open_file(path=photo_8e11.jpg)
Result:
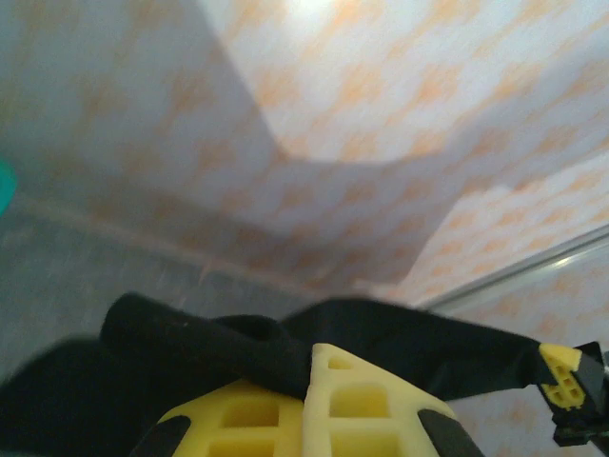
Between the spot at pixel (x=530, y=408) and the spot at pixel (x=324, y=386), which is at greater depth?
The spot at pixel (x=530, y=408) is more distant.

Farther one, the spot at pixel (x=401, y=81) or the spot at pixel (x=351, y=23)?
Probably the spot at pixel (x=401, y=81).

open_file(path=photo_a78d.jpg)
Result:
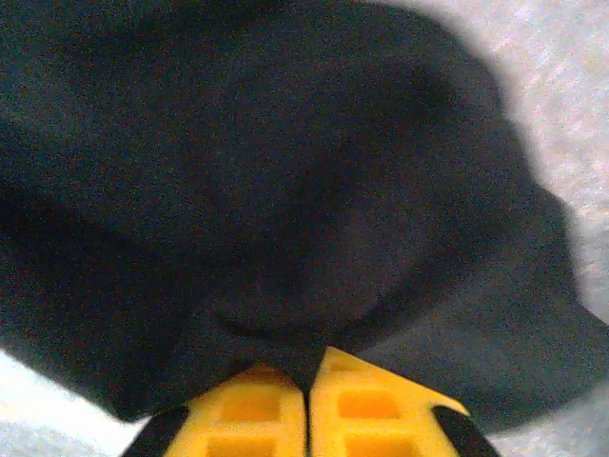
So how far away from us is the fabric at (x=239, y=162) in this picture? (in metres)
Depth: 0.176 m.

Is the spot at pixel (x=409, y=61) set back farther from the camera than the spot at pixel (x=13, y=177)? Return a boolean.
true

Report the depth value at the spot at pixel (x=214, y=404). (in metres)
It's 0.065 m away.

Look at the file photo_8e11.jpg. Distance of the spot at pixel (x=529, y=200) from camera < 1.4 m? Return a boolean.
true

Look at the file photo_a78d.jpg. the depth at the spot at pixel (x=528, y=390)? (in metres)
It's about 0.218 m away.

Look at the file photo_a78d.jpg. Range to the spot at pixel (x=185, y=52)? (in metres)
It's roughly 0.172 m from the lens.

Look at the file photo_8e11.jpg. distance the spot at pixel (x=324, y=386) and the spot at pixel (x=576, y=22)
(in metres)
Roughly 0.479 m in a straight line.

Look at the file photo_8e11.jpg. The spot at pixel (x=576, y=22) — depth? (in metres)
It's about 0.379 m away.

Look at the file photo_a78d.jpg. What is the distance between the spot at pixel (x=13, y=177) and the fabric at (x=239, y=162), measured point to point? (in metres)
0.092 m

